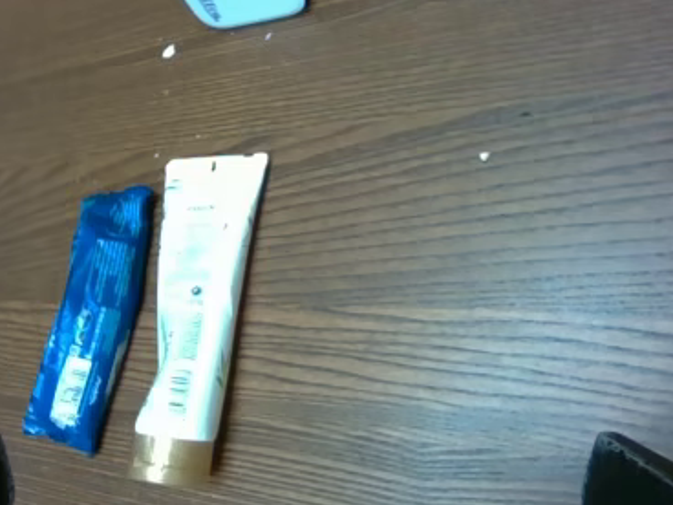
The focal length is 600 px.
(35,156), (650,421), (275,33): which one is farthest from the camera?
(35,156)

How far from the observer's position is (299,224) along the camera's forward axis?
384mm

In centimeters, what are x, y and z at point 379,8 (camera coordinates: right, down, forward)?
(2.9, -16.6, 40.3)

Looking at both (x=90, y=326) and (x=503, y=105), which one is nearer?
(x=503, y=105)

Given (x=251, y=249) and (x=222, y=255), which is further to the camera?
(x=251, y=249)

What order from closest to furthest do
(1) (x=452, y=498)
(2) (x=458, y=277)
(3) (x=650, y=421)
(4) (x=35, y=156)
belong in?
(3) (x=650, y=421) < (1) (x=452, y=498) < (2) (x=458, y=277) < (4) (x=35, y=156)

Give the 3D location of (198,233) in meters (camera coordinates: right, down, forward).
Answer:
(-0.090, -0.013, 0.379)

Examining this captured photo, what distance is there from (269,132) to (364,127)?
70 mm

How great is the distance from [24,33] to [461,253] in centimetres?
47.0

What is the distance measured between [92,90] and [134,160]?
9.1cm

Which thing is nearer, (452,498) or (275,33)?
(452,498)

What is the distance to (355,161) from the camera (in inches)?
14.99

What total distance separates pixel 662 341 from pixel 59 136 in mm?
460

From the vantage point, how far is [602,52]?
0.34 m

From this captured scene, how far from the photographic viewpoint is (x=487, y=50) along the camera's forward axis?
0.37 meters

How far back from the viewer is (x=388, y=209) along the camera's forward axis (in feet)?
1.20

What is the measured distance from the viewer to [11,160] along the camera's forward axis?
504 millimetres

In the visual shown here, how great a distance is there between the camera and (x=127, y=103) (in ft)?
1.54

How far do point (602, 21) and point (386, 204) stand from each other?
160mm

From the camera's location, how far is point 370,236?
364mm

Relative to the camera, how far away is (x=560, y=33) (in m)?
0.35

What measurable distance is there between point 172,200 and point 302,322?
127mm

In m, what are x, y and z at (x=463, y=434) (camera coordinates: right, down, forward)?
(0.066, 0.095, 0.317)
